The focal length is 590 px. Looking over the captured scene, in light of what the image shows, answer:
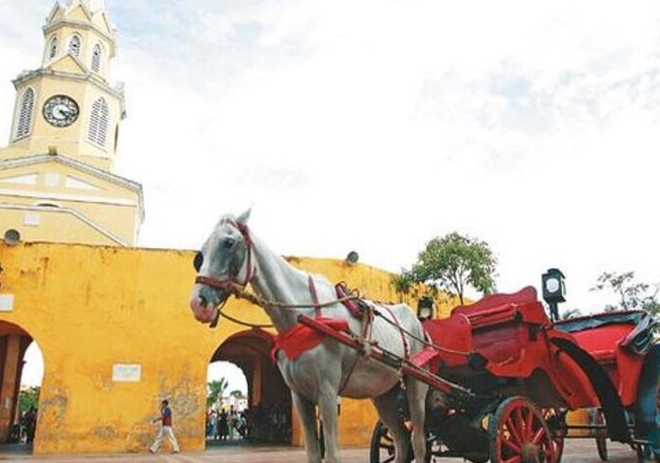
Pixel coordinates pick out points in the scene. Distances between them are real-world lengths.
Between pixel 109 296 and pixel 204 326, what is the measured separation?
8.02 ft

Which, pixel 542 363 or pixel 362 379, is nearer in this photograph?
pixel 362 379

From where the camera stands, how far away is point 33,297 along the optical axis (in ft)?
46.1

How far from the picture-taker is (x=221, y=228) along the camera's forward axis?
4.07m

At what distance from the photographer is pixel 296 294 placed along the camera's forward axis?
432 centimetres

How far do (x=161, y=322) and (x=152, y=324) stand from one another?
222 mm

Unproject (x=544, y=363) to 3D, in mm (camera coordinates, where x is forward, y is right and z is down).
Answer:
(5223, 1918, 1180)

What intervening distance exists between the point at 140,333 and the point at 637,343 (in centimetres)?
1175

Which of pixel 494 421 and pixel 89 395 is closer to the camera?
pixel 494 421

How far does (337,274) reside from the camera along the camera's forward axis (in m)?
15.7

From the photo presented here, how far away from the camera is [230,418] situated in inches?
1167

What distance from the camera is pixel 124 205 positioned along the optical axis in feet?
99.9

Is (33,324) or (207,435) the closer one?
(33,324)

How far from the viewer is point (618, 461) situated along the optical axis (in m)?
9.11

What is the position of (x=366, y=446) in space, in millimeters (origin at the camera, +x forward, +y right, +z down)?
(14946, 919, 5483)

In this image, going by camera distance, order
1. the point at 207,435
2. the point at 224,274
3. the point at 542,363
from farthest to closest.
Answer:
the point at 207,435, the point at 542,363, the point at 224,274

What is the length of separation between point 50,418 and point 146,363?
237 cm

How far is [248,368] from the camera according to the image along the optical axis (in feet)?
79.2

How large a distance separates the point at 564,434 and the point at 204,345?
35.0ft

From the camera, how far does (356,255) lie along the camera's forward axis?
15.9 meters

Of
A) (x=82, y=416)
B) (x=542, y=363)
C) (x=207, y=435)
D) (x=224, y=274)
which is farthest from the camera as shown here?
(x=207, y=435)

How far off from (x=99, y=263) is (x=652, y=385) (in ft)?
41.6

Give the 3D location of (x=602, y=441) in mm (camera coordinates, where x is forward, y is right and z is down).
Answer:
(8903, 4140, 3198)
